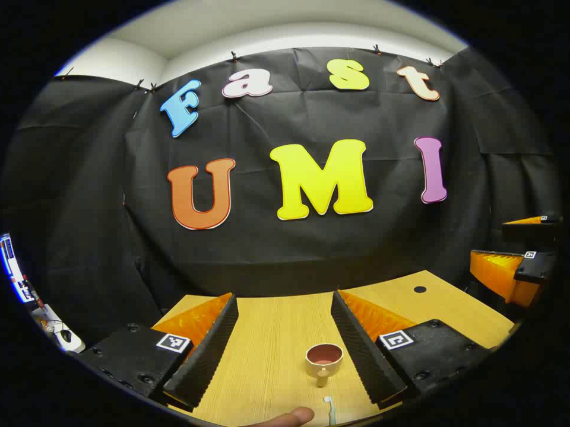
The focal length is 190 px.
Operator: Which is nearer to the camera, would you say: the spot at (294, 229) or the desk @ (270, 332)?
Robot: the desk @ (270, 332)
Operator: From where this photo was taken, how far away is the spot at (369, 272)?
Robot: 0.696 m
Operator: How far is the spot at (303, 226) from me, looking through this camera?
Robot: 0.686 m
